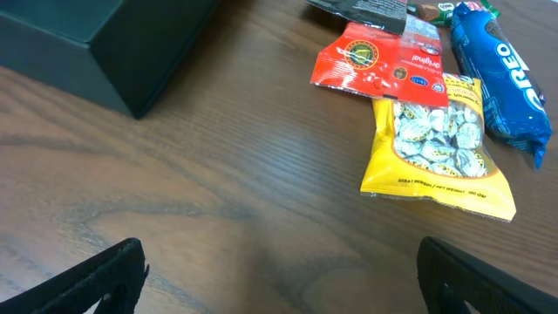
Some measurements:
Question: To slide the red packet at [378, 60] away from the blue Oreo pack at [500, 71], which way do I push it, right or left, from the camera's view?
Answer: Left.

Question: A bar sliding in from the right side of the image would reach which one last, the blue Oreo pack at [500, 71] or the red packet at [378, 60]?
Answer: The red packet.

